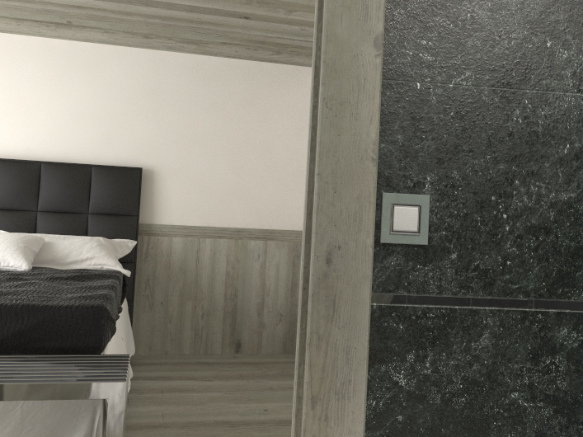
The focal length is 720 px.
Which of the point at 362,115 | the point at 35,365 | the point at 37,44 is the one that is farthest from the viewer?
the point at 37,44

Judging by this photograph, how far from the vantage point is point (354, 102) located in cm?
182

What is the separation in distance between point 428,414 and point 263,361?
4.64m

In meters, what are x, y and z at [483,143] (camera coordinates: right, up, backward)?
(0.50, 0.20, -1.84)

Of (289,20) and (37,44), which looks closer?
(289,20)

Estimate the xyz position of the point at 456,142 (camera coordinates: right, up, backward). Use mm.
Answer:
(429, 198, -1837)

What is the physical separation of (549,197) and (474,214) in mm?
209

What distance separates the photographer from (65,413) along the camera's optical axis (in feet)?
11.8

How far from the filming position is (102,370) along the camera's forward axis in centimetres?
325

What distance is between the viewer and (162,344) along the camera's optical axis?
6.57 m

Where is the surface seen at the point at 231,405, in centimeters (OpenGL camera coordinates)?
(-39, -123, -490)

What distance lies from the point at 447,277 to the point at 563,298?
32cm

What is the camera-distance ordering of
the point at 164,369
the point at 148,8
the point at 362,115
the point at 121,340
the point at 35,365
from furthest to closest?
1. the point at 164,369
2. the point at 148,8
3. the point at 121,340
4. the point at 35,365
5. the point at 362,115

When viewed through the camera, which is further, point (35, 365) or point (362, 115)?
point (35, 365)

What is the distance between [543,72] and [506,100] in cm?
13

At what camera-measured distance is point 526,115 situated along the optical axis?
184 centimetres

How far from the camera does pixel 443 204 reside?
72.4 inches

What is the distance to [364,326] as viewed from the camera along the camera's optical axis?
1.82 meters

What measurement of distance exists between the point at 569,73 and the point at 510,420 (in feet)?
3.03

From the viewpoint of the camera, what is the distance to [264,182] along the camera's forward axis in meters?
6.73

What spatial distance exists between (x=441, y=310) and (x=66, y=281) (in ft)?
11.3

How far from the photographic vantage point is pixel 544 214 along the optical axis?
184cm
